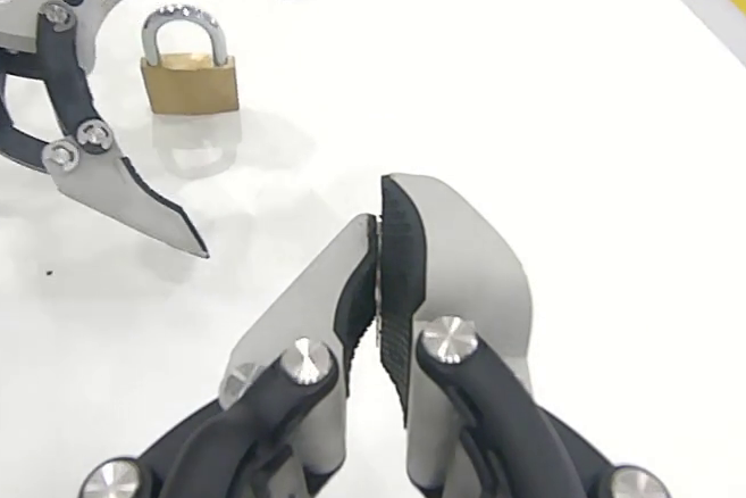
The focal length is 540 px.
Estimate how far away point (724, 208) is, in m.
0.294
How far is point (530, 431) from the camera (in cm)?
7.2
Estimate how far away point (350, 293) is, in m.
0.099
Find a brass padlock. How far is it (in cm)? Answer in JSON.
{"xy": [192, 82], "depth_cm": 27.1}
